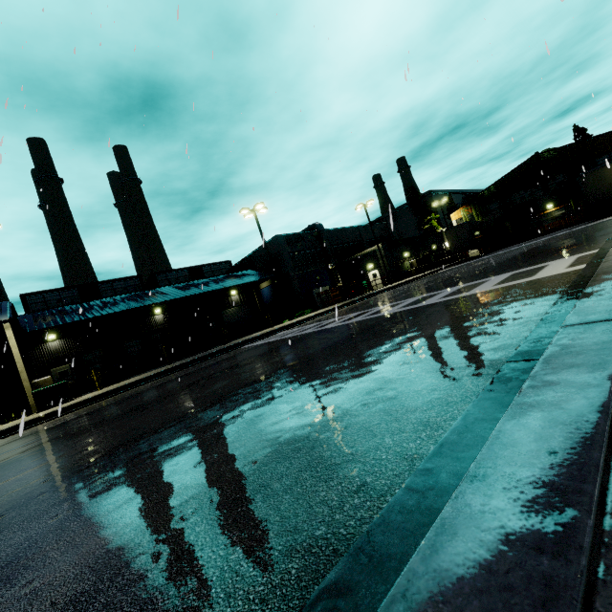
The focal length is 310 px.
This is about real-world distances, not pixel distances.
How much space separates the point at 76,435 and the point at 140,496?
5.15 m

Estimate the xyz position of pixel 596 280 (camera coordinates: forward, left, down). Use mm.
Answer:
(3029, -2873, -251)

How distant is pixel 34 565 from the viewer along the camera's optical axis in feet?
6.13

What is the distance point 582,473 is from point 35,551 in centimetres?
306

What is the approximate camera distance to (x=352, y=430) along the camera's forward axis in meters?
2.23

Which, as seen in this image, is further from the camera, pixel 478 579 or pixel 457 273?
pixel 457 273

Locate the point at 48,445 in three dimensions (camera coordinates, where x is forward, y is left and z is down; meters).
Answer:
(6.13, 5.16, 2.79)

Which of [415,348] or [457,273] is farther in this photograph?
[457,273]

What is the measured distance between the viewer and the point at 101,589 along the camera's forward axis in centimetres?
146

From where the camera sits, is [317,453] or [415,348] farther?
[415,348]

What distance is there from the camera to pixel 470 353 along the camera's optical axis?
3.05 meters

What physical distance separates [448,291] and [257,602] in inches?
386

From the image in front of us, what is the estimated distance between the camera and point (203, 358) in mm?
15836

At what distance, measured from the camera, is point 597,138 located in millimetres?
35438

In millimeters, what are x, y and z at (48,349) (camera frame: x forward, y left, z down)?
(27344, 23029, 3888)

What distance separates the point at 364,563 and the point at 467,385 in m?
1.67

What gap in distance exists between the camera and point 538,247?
54.1 feet

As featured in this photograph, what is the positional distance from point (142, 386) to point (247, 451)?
12.2 m

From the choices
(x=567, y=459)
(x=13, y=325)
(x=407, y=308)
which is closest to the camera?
(x=567, y=459)

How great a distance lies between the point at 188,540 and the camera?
5.26ft

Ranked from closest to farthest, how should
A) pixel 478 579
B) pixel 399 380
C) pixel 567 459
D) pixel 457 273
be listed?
pixel 478 579, pixel 567 459, pixel 399 380, pixel 457 273

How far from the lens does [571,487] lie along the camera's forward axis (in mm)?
806

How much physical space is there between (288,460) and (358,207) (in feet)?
120
